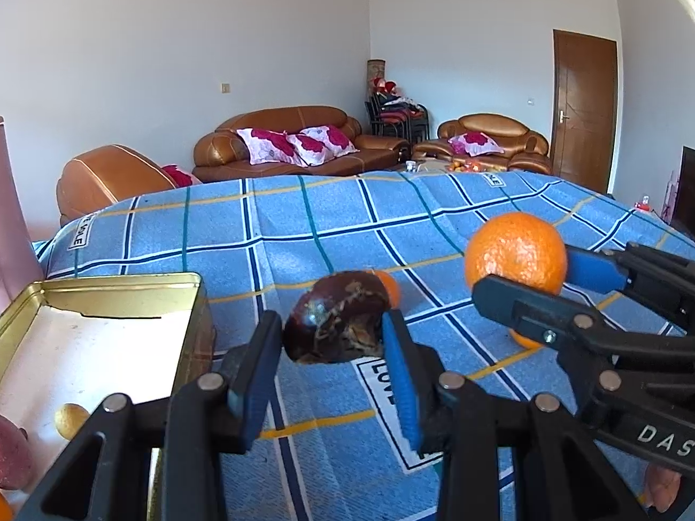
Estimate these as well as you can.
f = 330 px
To help someone find the dark brown fruit at pixel (336, 320), should I tell them to look left of the orange at pixel (517, 246) in the image?
=> yes
Suppose something hits the orange at pixel (517, 246) on the side opposite the dark brown fruit at pixel (336, 320). Does the orange at pixel (517, 246) move right or left in the image?
=> left
